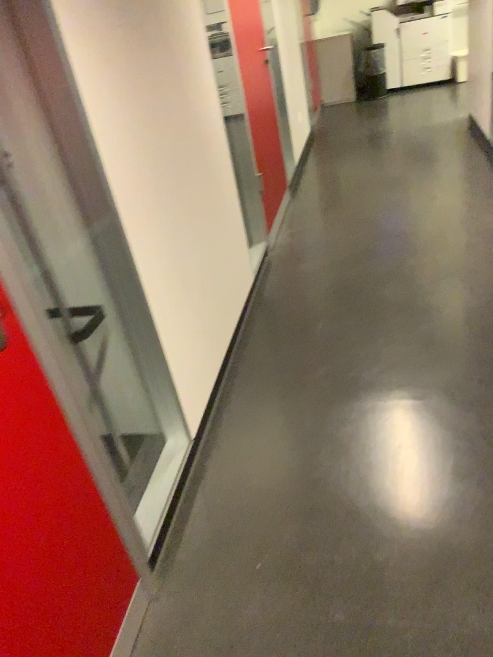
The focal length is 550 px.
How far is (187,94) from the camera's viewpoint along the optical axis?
7.27 feet

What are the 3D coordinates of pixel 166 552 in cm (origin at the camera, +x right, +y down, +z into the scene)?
(-24, 68, 166)

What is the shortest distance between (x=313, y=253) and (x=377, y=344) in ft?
3.53

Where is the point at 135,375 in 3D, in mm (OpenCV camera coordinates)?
(-360, 151, 1778)

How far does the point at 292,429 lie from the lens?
2025mm

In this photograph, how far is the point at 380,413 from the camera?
6.58 feet

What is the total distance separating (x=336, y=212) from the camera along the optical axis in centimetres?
379

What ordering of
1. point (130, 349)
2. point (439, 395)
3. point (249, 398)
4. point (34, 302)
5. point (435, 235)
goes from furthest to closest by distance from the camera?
point (435, 235) → point (249, 398) → point (439, 395) → point (130, 349) → point (34, 302)

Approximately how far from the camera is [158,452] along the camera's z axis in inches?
73.5

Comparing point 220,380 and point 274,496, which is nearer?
point 274,496

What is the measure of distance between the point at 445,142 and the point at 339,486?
12.7 feet

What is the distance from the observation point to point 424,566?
4.83 ft

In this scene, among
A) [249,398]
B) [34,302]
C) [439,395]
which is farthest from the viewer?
[249,398]

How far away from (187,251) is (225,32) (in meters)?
1.68

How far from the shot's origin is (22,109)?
1.40 m

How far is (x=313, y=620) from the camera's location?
1402 mm

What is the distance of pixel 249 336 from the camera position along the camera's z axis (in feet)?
8.59

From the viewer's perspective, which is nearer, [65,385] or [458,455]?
[65,385]

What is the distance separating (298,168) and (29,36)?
383cm

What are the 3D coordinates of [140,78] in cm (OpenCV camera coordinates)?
(-34, -80, 174)

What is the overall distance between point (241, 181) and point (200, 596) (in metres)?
2.24

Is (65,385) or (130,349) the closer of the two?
(65,385)

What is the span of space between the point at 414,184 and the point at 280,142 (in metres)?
1.27
